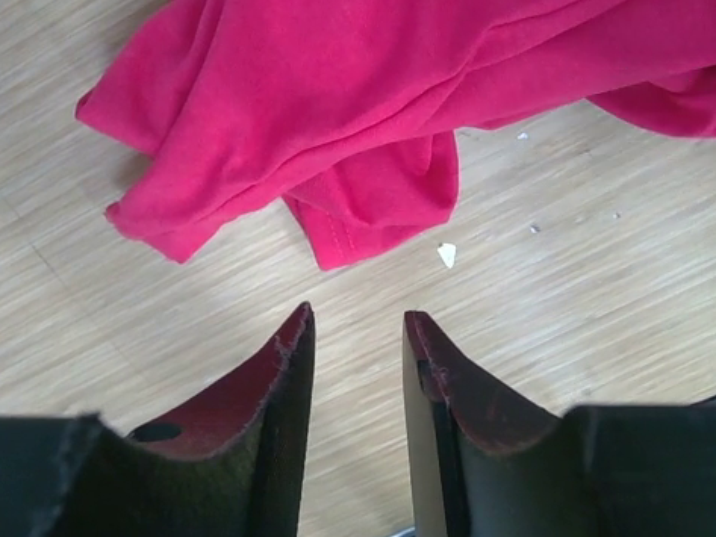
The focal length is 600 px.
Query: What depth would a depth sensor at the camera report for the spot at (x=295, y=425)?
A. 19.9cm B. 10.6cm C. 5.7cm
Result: B
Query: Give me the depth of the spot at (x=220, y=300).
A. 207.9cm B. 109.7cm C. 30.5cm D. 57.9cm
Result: C
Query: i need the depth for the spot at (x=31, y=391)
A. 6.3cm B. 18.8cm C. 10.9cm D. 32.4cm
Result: D
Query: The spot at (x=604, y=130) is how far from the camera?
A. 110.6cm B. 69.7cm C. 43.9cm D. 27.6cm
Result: D
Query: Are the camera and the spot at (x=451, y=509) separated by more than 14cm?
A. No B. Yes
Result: A
